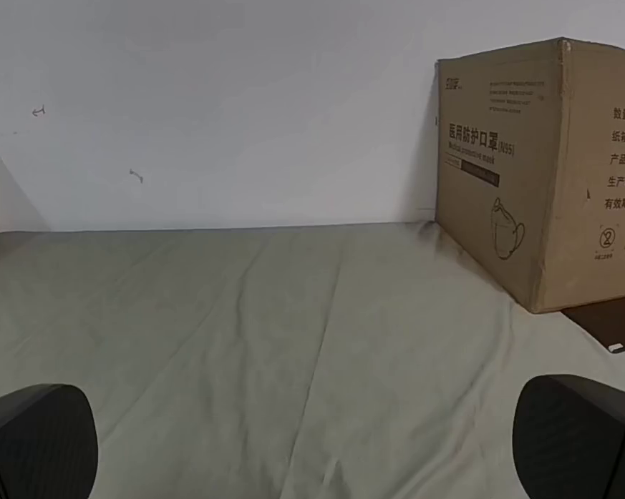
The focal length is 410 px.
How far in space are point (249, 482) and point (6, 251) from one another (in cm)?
104.0

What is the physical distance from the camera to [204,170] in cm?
115.8

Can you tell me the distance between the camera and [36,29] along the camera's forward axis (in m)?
0.950

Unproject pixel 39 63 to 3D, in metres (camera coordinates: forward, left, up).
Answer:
(0.992, 0.864, 0.548)

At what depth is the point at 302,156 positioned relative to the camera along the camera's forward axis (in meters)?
1.163

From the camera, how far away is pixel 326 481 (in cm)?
39.8

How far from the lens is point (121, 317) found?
27.72 inches

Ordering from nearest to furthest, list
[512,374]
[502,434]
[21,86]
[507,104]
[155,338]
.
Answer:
1. [502,434]
2. [512,374]
3. [155,338]
4. [507,104]
5. [21,86]

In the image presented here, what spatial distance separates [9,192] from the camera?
3.709 feet

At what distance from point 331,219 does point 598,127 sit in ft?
2.652

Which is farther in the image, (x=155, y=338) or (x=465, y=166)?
(x=465, y=166)

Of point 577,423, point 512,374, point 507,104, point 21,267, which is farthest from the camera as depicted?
point 21,267

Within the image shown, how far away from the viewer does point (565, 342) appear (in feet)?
1.938

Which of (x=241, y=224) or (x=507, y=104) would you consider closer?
(x=507, y=104)

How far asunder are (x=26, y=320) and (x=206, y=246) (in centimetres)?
50.1

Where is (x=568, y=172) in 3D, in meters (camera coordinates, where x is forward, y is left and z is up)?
(0.597, -0.436, 0.117)

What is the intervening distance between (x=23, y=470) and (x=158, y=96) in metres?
1.186

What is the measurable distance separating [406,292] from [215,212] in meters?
0.658

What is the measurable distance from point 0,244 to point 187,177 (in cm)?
65.6

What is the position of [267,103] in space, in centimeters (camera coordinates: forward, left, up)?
(109.9, 12.9, 41.3)

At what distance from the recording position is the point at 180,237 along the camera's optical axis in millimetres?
1111

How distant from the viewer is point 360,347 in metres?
0.629
